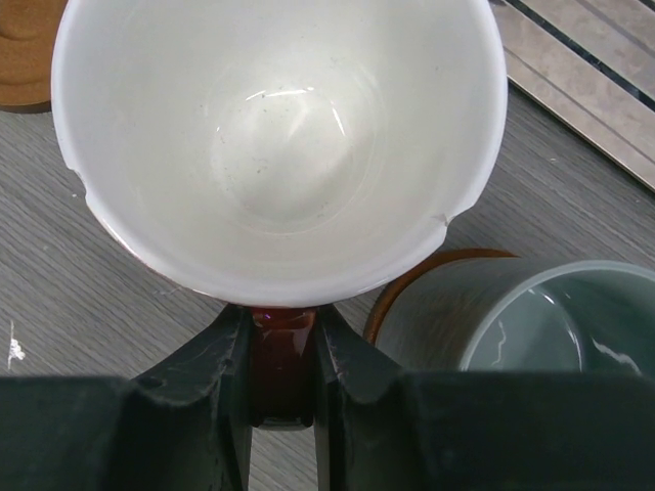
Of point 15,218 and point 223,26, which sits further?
point 15,218

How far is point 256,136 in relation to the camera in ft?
0.479

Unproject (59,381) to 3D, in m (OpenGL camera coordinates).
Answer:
(-0.021, -0.010, -0.032)

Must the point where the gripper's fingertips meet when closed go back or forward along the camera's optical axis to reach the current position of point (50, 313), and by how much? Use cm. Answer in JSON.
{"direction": "forward", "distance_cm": 6.2}

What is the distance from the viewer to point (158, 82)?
0.123 meters

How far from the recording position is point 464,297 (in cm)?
15.2

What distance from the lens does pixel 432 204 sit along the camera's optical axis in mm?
115

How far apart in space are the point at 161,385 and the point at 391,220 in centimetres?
7.4

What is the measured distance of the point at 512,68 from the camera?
0.238 m

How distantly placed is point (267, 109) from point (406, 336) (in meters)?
0.097

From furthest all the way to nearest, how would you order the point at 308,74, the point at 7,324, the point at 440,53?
the point at 7,324, the point at 308,74, the point at 440,53

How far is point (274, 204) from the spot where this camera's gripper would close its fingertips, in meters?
0.034

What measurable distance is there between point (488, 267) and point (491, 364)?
8.2 cm

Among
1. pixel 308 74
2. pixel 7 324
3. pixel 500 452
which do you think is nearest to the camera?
pixel 500 452

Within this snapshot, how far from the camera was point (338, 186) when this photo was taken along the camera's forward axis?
147 mm

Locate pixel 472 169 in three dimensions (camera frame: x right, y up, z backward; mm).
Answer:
(35, 18, -110)

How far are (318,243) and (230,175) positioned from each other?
0.130 feet

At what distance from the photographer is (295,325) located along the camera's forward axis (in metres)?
0.113

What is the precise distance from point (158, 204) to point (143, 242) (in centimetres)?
1.8

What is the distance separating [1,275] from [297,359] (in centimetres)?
18.5

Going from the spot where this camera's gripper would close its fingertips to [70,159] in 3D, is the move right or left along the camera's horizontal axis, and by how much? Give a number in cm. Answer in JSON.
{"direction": "left", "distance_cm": 4.6}

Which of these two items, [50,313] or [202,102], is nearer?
[202,102]

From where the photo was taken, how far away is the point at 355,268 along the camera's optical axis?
109 mm

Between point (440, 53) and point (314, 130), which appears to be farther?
point (314, 130)

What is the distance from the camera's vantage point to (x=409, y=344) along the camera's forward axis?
0.165 m

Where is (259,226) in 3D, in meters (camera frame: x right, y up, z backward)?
(-0.022, 0.006, -0.139)

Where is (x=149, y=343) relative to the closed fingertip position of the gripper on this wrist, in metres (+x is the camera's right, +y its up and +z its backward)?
(-0.074, -0.029, -0.065)
